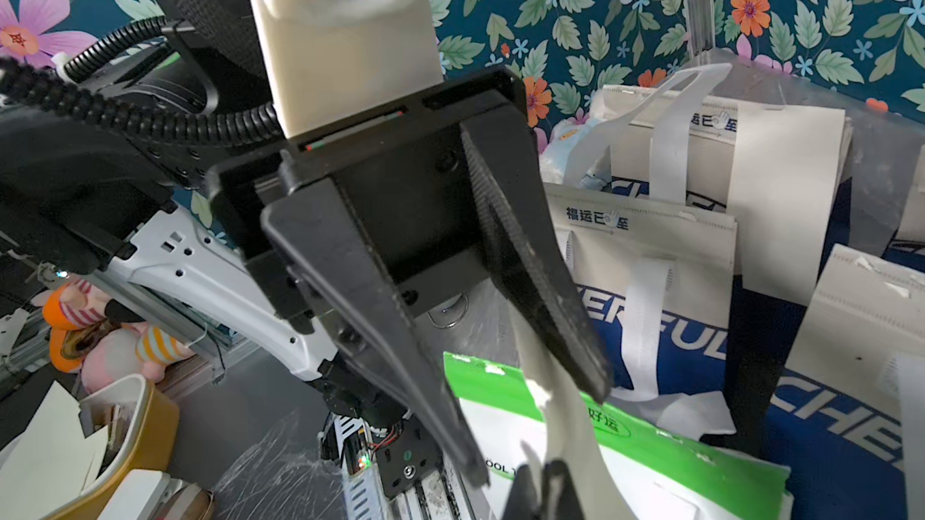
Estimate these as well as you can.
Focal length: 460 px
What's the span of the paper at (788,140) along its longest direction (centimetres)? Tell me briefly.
I'd guess 13.2 cm.
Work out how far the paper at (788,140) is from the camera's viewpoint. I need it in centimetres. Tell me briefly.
The depth is 31.6 cm.
